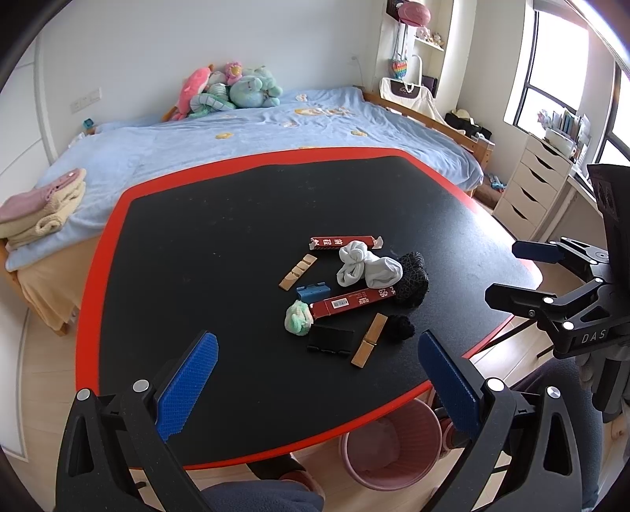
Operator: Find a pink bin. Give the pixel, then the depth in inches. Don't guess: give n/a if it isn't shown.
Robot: <388, 449>, 18.8 inches
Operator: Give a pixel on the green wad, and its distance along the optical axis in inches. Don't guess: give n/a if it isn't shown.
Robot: <297, 317>, 8.6 inches
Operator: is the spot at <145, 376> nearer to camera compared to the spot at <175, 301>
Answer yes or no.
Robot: yes
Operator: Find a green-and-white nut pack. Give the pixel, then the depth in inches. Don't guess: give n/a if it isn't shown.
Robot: n/a
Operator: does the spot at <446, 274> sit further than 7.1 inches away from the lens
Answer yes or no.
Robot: yes
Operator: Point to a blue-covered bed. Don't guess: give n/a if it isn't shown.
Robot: <244, 133>
